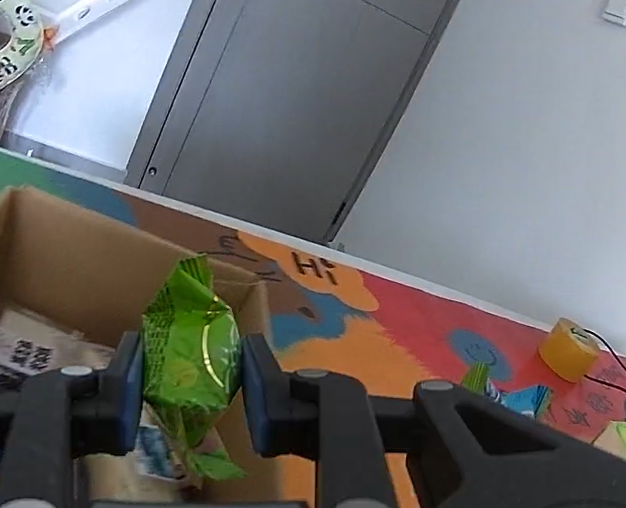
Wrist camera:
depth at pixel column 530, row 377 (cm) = 64.9
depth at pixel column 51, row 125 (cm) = 179.3
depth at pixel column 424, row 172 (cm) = 186.9
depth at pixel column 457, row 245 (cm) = 161.2
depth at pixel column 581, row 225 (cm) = 121.4
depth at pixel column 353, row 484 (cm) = 7.2
